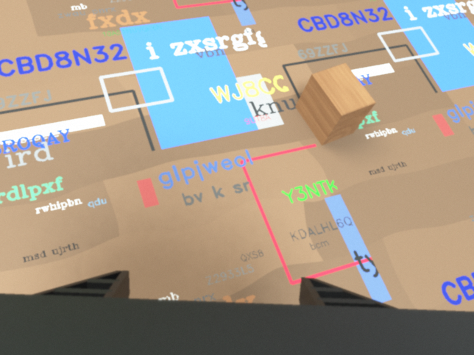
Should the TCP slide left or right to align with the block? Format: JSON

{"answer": "right"}

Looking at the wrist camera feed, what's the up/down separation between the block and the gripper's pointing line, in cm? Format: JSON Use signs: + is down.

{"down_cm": -2.6}

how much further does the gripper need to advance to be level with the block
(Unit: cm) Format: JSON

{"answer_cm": 18.4}

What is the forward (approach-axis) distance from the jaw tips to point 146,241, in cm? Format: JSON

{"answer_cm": 13.1}

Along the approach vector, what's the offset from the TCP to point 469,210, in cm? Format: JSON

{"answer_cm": 18.6}

